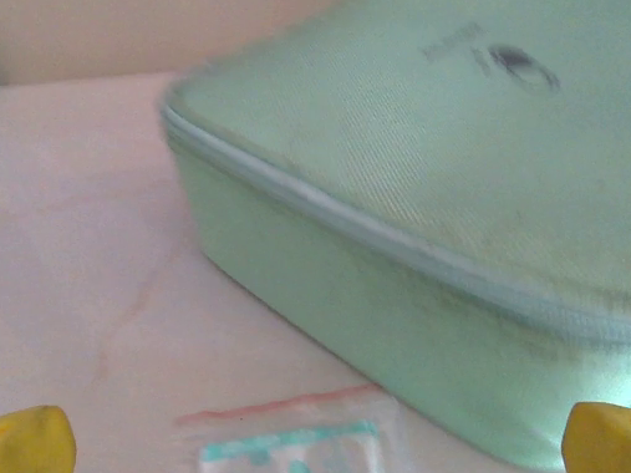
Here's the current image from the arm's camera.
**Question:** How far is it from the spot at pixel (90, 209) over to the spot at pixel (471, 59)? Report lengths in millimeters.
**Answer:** approximately 236 millimetres

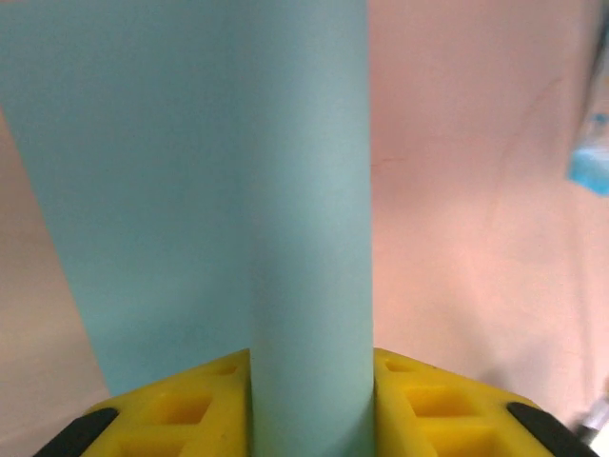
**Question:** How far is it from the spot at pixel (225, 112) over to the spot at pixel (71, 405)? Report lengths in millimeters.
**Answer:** approximately 101 millimetres

